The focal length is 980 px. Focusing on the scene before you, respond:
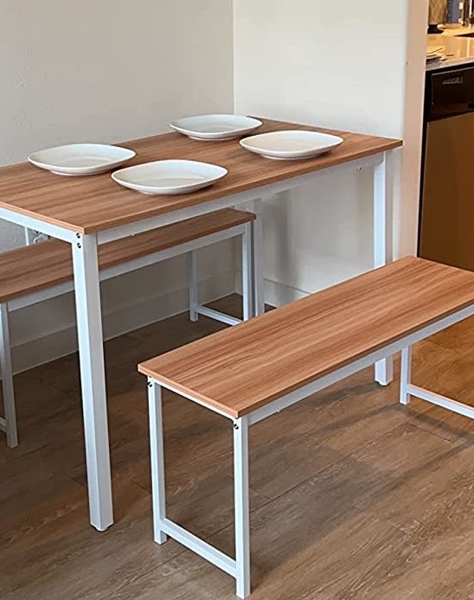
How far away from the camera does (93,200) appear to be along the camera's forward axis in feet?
7.39

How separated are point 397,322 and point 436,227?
111 centimetres

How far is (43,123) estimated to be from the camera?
117 inches

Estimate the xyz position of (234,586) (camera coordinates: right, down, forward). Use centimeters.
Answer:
(0, 62, 214)

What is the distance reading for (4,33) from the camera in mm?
2813

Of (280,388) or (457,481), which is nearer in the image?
(280,388)

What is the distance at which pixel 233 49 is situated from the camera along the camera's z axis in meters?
3.45

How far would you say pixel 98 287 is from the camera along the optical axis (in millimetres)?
2121

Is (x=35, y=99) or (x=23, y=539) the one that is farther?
(x=35, y=99)

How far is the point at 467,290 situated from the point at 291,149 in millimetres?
607

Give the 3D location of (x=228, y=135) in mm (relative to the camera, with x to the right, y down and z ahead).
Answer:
(-23, -471, 2787)

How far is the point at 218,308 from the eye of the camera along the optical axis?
12.0 ft

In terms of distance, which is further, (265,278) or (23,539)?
(265,278)

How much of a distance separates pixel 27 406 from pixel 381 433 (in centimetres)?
105

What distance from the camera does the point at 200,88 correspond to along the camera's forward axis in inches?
134

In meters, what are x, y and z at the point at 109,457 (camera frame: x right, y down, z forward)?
(-0.32, 0.39, 2.42)

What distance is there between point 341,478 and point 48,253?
106cm

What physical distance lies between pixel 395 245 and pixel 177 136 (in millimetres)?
782

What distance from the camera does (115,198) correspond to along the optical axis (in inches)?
89.1

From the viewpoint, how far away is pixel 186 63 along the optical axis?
10.9 ft

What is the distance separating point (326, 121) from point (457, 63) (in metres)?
0.48

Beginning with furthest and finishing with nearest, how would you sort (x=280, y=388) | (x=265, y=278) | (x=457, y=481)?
(x=265, y=278), (x=457, y=481), (x=280, y=388)

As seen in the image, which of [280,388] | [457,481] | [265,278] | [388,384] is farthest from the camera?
[265,278]
